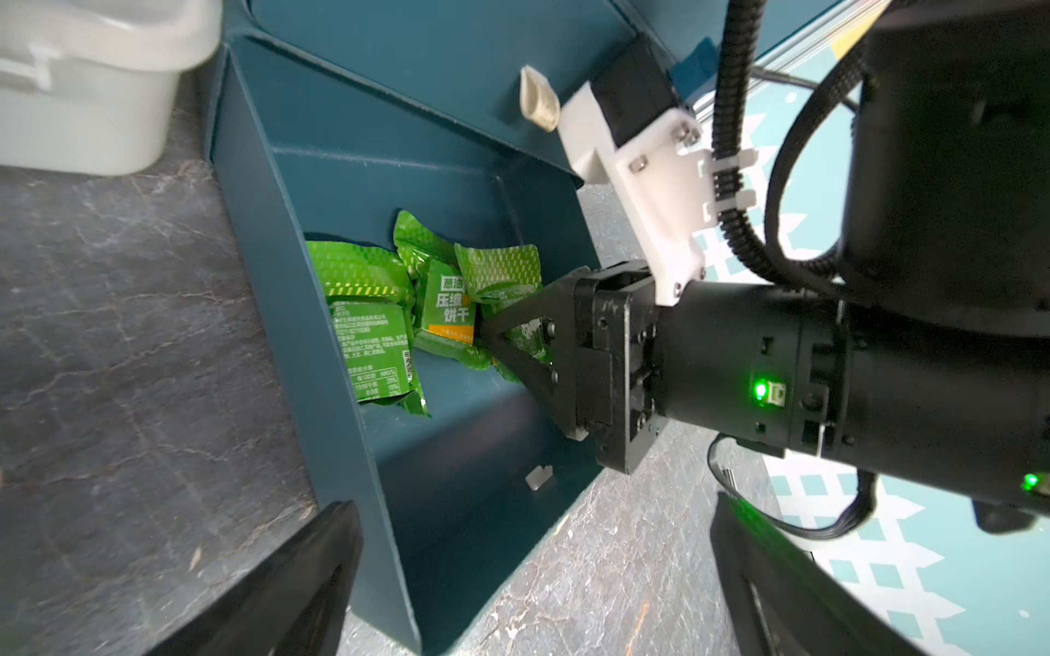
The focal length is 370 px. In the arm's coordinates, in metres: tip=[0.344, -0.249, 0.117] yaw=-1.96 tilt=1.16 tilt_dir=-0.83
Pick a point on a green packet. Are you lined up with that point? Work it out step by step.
Green packet: pixel (362, 274)
Where the gripper would land if lowered straight down: (363, 530)
Offset right in the picture ≈ -0.033 m
Offset up in the picture ≈ 0.099 m
Picture right, in the arm's axes = (cos(yaw), sin(yaw)) = (cos(-1.96), sin(-1.96)) = (-0.379, -0.925)
Picture up, in the arm's axes = (-sin(yaw), cos(yaw)) = (0.925, -0.379)
Move = offset right · picture right + offset up · picture up = -0.033 · (-0.379, -0.925) + 0.099 · (0.925, -0.379) = (0.104, -0.007) m
Target = tip + move = (0.344, -0.249) + (0.104, -0.007) = (0.448, -0.256) m
Distance to move = √(0.104² + (-0.007)²) = 0.104 m
Lined up (within 0.02 m)? 0.104 ≥ 0.02, so no
